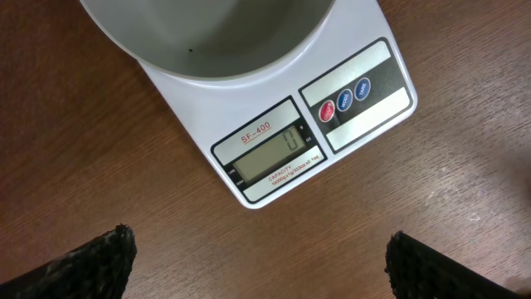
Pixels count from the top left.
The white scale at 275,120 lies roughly 4.3 in from the fingertips.
